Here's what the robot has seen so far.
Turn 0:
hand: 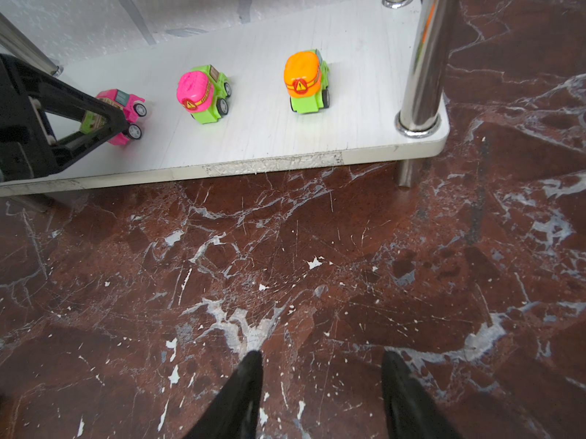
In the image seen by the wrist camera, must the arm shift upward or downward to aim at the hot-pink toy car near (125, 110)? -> Up
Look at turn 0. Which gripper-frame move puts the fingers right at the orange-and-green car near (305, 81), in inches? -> 0.3 inches left, 3.6 inches up, 5.3 inches forward
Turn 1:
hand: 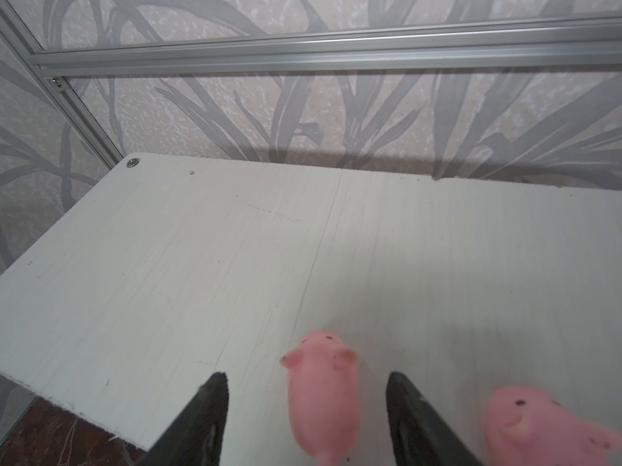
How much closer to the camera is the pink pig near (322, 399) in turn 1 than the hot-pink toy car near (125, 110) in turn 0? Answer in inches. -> 4.7 inches
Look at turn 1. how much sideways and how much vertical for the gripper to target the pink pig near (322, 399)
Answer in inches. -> 0.3 inches right, 0.6 inches down
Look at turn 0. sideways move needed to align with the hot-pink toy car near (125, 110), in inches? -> 6.8 inches left
